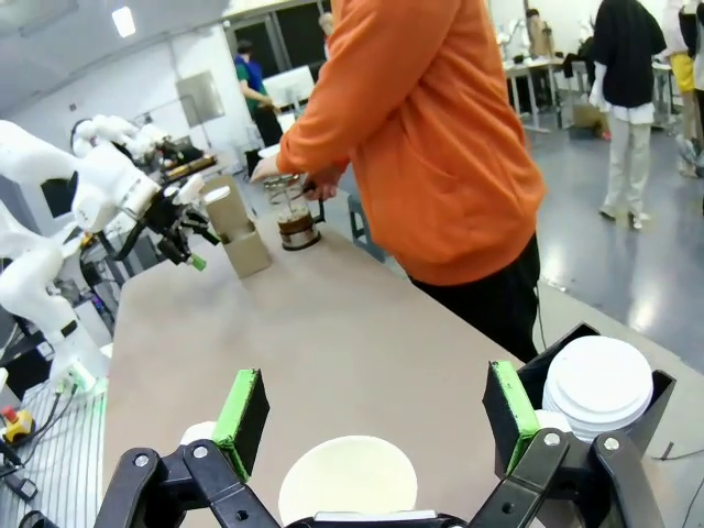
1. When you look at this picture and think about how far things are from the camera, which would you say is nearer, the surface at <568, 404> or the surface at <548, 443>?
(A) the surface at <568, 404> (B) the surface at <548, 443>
B
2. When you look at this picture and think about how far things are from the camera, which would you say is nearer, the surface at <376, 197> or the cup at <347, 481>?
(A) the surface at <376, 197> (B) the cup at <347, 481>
B
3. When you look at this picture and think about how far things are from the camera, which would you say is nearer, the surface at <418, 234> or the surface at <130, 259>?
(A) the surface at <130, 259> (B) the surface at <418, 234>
B
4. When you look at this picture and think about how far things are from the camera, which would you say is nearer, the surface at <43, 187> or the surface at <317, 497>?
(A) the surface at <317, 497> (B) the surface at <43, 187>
A
